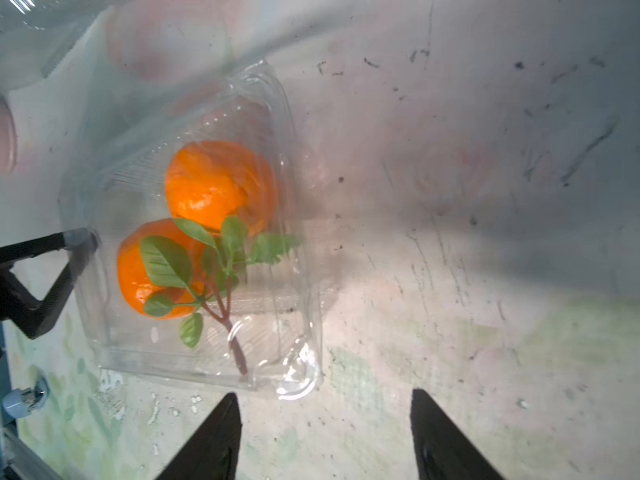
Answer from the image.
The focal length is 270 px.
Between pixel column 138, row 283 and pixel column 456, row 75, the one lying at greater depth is pixel column 138, row 283.
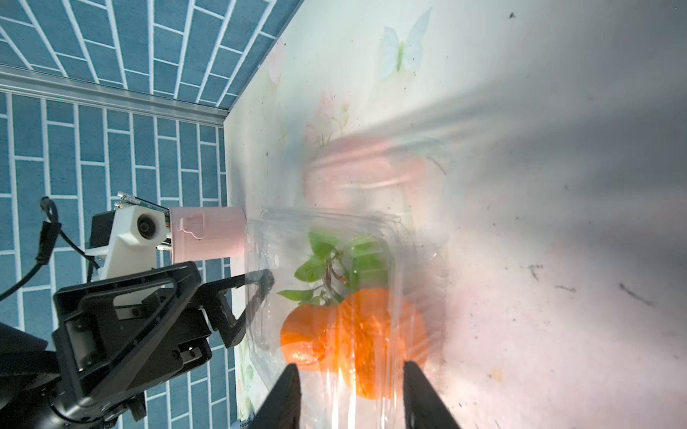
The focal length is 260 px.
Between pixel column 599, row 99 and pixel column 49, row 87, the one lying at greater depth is pixel column 49, row 87.
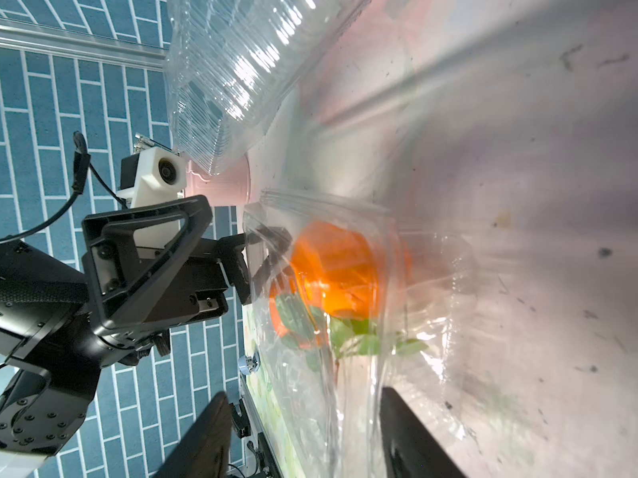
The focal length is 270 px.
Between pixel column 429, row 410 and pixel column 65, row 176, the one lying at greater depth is pixel column 65, row 176.
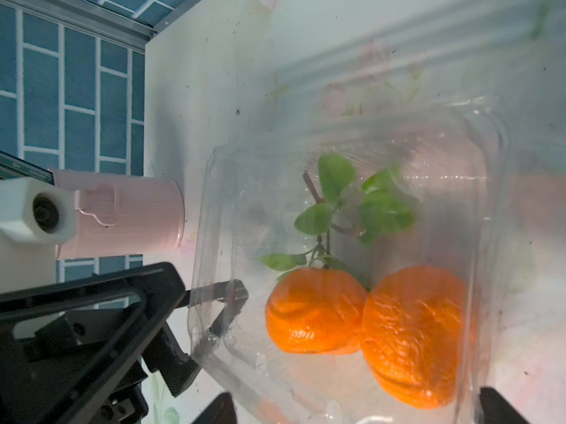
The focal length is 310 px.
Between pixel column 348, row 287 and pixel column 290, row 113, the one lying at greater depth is pixel column 290, row 113.
